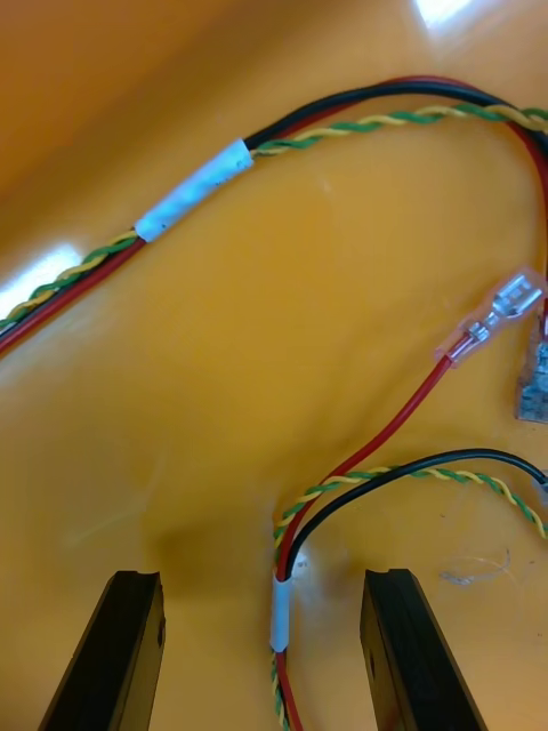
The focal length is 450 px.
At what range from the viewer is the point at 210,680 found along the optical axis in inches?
4.79

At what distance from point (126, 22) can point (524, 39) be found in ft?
0.214

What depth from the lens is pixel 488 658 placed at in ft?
0.385

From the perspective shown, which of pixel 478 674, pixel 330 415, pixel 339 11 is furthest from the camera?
pixel 478 674

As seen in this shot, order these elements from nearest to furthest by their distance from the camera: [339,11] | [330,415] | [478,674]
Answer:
[339,11]
[330,415]
[478,674]

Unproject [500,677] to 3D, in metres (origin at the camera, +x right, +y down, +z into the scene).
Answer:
(0.064, 0.084, 0.120)

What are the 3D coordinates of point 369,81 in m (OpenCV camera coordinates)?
(0.018, -0.048, 0.075)

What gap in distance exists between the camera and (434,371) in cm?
9.1

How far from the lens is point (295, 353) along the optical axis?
0.091m

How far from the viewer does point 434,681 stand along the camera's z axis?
0.074m

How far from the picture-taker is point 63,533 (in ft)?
0.348

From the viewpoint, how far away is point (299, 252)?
8.4 centimetres

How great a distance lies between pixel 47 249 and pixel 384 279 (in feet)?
0.210

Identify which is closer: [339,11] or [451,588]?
[339,11]

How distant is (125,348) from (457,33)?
0.080m

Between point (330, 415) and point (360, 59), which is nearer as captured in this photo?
point (360, 59)

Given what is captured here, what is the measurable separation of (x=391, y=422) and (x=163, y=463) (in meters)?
0.050

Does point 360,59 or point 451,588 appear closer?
point 360,59

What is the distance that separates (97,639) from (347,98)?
0.105 m

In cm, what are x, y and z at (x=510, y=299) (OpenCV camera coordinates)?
(4.7, -1.3, 8.6)

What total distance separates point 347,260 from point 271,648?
99 mm

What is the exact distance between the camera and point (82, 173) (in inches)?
3.16

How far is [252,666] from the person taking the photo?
12.0cm
